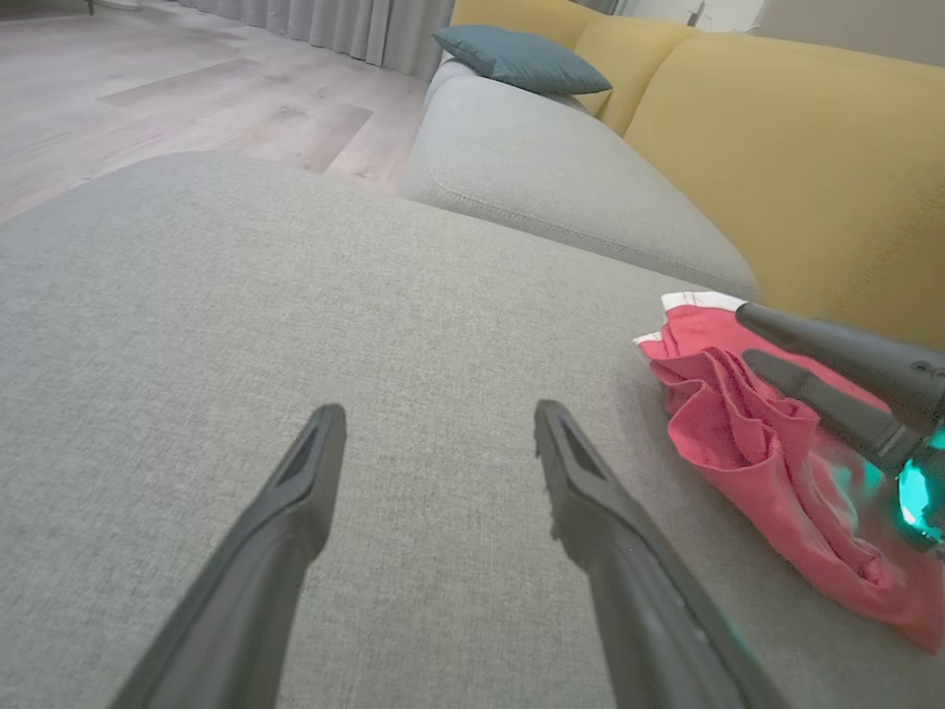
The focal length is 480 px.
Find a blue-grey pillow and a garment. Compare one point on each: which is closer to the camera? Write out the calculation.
Blue-grey pillow: at (522, 60), depth ≈ 149.8 cm
Garment: at (811, 493), depth ≈ 20.3 cm
Depths: 20.3 < 149.8
Closer: garment
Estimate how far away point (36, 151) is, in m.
1.078
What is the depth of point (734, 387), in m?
0.220
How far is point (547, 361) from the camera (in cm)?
28.5
